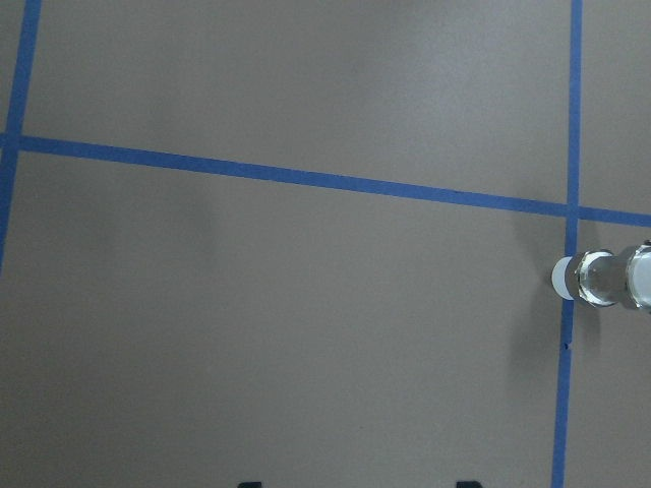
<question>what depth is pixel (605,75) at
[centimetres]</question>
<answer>Somewhere near 37.8cm.</answer>
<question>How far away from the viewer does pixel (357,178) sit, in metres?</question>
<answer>0.341m from the camera.</answer>
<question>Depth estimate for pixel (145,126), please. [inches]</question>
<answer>Around 12.6in.</answer>
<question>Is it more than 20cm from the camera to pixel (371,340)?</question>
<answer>Yes</answer>
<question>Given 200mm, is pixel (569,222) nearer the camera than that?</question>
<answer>No</answer>
